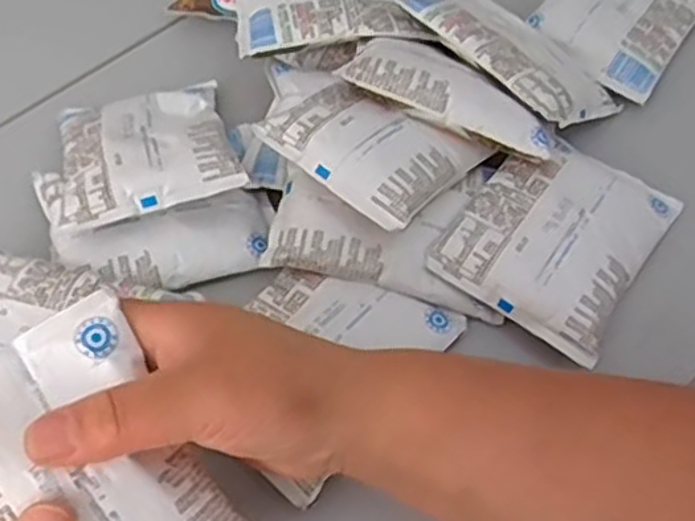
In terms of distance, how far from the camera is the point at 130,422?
0.878 feet

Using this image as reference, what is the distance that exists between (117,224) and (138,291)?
43 millimetres

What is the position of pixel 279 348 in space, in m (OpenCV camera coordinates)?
(-0.025, 0.033, 0.297)

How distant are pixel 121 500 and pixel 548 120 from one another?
294mm

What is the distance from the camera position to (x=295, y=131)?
41.4cm

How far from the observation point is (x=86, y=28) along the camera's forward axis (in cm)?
99.5

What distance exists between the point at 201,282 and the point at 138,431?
0.169m

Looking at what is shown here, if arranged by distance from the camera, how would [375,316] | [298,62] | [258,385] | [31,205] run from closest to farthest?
[258,385], [375,316], [31,205], [298,62]

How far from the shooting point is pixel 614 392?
0.338 m

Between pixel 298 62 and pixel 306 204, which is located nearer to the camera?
pixel 306 204

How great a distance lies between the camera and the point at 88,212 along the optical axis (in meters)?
0.409

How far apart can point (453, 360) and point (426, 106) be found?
6.33 inches

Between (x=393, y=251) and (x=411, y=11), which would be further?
(x=411, y=11)

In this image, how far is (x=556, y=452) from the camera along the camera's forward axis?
312 mm

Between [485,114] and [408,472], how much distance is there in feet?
0.691

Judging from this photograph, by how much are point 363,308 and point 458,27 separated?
0.179 metres

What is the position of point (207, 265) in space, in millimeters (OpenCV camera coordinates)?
(-76, 3, 431)

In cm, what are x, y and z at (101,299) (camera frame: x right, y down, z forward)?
(-9.4, 1.5, 30.3)

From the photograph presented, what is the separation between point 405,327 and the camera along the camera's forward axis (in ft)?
1.345

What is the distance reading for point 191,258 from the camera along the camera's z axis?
431mm

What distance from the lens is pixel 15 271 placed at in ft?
1.350

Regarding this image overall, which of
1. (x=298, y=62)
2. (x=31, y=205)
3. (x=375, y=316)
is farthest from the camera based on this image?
(x=298, y=62)

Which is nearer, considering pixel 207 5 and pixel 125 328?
pixel 125 328
